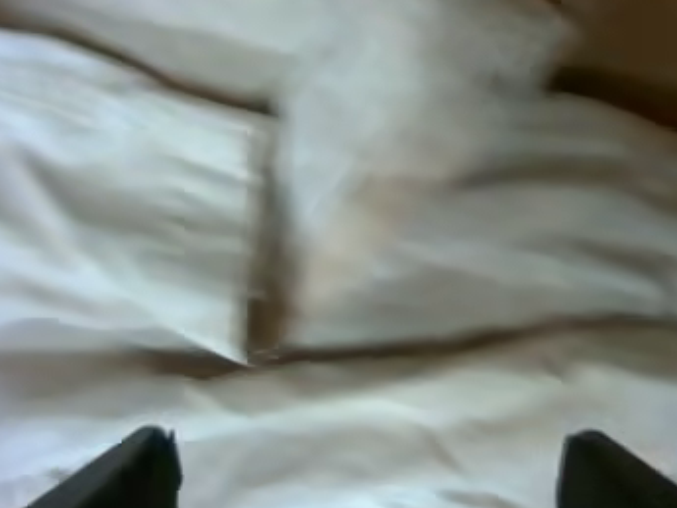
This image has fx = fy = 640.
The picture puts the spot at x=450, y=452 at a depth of 263 mm.
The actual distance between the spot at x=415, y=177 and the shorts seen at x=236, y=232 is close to 75 mm.
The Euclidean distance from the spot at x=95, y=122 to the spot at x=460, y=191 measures 138 mm.
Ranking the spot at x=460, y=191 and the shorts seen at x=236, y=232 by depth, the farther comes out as the shorts seen at x=236, y=232.
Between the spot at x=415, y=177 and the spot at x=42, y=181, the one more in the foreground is the spot at x=415, y=177.
